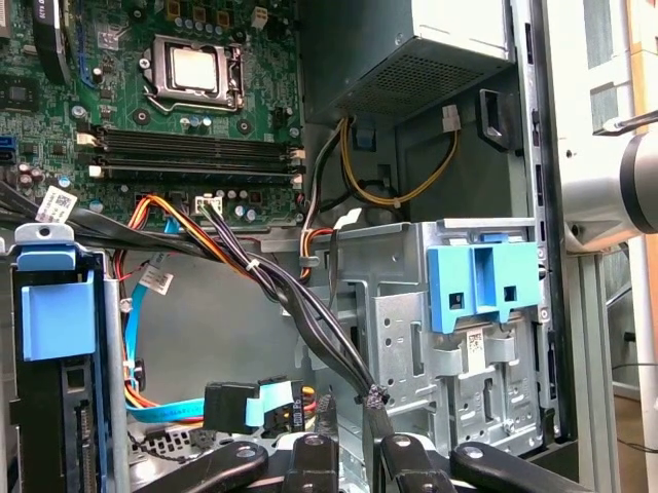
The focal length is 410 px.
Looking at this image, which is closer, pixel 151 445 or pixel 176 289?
pixel 151 445

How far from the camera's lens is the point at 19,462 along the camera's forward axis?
13.9 centimetres

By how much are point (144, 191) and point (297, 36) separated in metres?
0.190

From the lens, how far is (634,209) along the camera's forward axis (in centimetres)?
44.3

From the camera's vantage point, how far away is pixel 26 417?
0.141m

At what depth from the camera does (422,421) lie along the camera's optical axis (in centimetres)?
22.6

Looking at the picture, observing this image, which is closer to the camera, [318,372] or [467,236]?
[467,236]

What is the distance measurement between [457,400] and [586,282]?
452 millimetres

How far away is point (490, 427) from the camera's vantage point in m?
0.236

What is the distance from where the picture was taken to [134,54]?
288 millimetres

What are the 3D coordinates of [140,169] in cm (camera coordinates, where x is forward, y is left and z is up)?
(26.7, 12.5, 5.4)

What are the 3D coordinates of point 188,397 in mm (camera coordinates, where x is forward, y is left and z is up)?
(312, 108, -113)

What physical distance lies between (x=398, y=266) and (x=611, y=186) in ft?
1.197

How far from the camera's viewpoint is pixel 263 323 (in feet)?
1.127

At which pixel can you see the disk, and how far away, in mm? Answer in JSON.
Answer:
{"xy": [56, 307], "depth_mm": 143}

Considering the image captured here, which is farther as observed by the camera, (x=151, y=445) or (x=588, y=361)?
(x=588, y=361)

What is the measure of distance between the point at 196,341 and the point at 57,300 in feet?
0.596

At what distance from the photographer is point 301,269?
1.066ft
